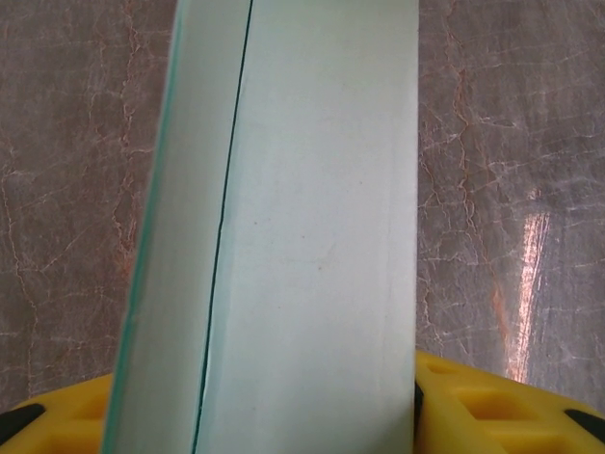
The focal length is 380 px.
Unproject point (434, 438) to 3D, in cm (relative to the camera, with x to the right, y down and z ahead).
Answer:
(2.3, 3.7, 6.6)

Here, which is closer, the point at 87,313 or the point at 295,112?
the point at 295,112

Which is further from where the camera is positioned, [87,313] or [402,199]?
[87,313]

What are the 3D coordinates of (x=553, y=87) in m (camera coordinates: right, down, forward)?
(0.128, -0.071, 0.194)

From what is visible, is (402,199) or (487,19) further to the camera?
(487,19)

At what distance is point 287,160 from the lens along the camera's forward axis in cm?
7.4

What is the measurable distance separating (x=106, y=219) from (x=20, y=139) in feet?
0.221

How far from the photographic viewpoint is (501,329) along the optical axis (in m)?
0.168

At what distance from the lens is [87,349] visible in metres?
0.170

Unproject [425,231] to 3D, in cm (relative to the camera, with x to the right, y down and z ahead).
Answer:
(5.8, 0.2, 17.9)

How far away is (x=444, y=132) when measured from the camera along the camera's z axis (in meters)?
0.189

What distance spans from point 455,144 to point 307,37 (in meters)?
0.131

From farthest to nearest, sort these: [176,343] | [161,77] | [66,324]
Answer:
[161,77] > [66,324] > [176,343]

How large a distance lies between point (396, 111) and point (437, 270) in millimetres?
113

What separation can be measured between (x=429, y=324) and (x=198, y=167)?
0.446 ft

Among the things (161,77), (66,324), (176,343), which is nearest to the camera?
(176,343)

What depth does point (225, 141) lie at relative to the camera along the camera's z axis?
0.073m

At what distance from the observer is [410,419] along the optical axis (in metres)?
0.068

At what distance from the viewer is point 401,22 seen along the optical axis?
0.275 feet

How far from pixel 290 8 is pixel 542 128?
6.42 inches

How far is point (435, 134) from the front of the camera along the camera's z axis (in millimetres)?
189

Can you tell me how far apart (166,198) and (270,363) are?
0.035 metres

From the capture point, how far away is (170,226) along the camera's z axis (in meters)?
0.067
